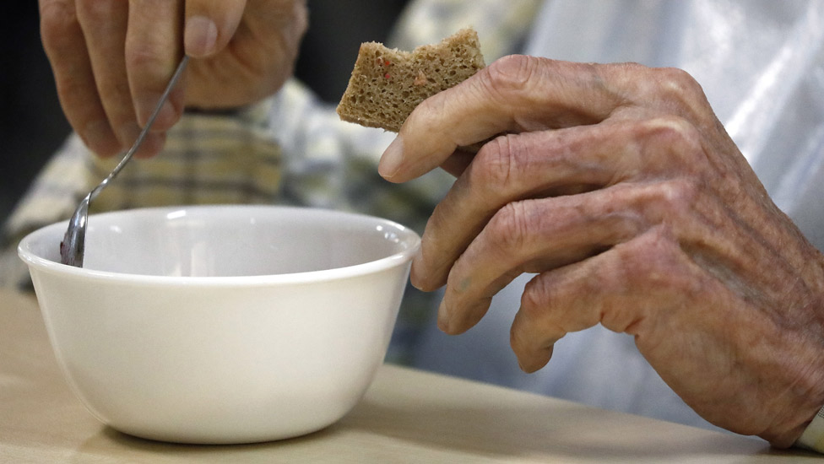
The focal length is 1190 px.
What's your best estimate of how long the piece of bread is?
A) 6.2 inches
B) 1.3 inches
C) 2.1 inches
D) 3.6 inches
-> C
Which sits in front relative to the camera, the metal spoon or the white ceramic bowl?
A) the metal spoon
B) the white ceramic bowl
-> B
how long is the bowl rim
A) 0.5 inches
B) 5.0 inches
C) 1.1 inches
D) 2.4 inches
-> B
